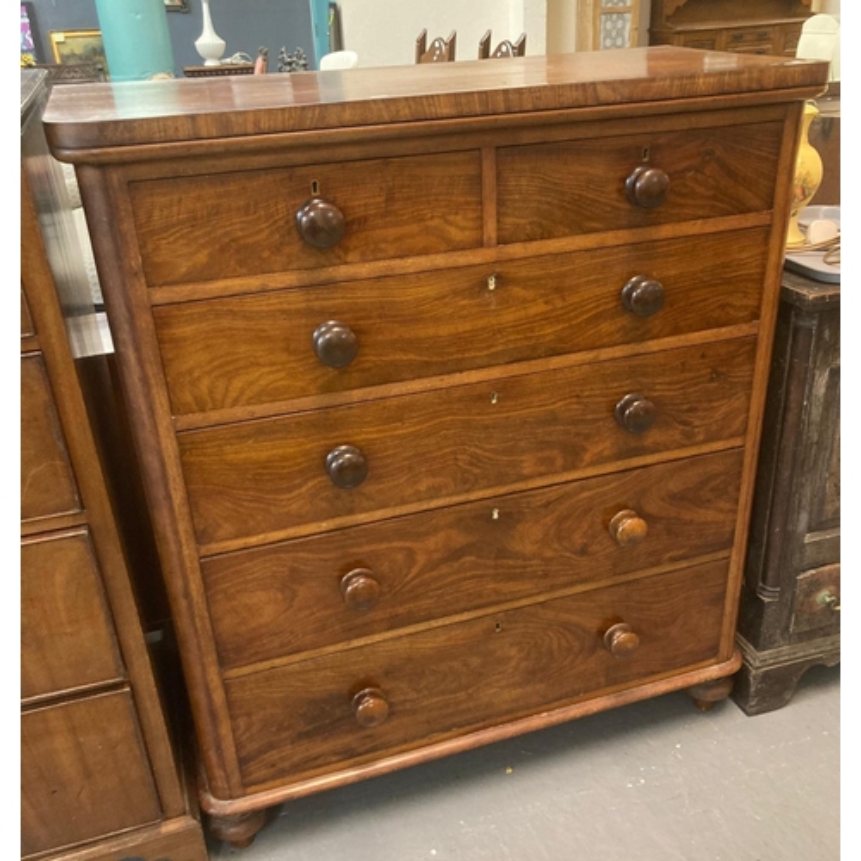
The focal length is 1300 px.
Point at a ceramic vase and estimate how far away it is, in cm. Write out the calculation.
Pixel: (805, 176)
Opposite edges: (794, 247), (813, 104)
Apparent size = √((813 - 794)² + (247 - 104)²) = 144 px
True size ≈ 26.5 cm
Depth = focal length × true size / apparent size = 1300 × 26.5 / 144 = 239.2 cm
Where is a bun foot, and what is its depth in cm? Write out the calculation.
Pixel: (238, 827)
Opposite edges: (210, 832), (266, 820)
Apparent size = √((266 - 210)² + (832 - 820)²) = 57 px
True size ≈ 9.8 cm
Depth = focal length × true size / apparent size = 1300 × 9.8 / 57 = 223.5 cm
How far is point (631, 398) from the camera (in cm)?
215.5
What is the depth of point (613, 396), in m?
2.163
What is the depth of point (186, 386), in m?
1.924
